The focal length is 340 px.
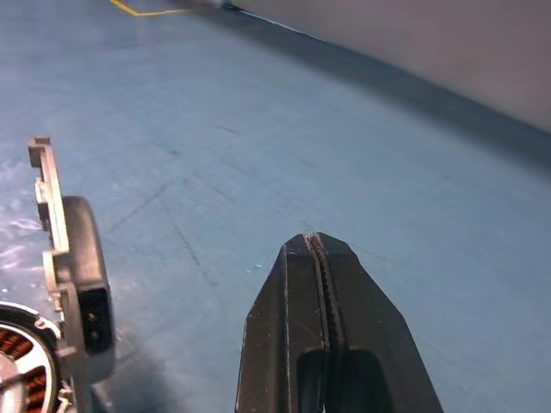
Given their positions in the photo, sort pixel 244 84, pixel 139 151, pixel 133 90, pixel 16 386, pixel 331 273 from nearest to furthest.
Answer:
1. pixel 331 273
2. pixel 16 386
3. pixel 139 151
4. pixel 133 90
5. pixel 244 84

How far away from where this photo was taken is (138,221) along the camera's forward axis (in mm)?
247

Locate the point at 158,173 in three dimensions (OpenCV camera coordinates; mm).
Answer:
(-96, -29, 291)

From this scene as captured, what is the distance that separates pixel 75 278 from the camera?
97 millimetres

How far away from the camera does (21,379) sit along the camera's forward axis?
132 mm

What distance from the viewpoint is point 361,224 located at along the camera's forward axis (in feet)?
0.896

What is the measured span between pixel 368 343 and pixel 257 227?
0.198m

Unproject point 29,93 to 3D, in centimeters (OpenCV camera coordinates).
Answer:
(-26.3, -12.5, 36.6)

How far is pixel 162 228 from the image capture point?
0.245 m

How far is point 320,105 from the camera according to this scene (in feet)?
1.405

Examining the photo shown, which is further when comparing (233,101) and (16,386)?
(233,101)

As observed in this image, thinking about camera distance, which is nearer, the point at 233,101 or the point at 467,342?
the point at 467,342

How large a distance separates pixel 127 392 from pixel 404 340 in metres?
0.154

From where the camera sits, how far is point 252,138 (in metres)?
0.351

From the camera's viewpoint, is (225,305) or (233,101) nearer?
(225,305)

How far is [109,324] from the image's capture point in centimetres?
10.5

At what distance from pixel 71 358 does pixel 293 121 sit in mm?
336

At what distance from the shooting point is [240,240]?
0.245 meters

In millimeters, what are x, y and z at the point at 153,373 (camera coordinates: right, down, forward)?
(-60, 85, 172)

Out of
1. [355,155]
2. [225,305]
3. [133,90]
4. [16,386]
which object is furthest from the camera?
[133,90]

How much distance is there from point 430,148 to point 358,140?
8.4 cm

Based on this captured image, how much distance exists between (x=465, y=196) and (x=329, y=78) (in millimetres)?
272

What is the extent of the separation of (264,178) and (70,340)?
0.733 feet
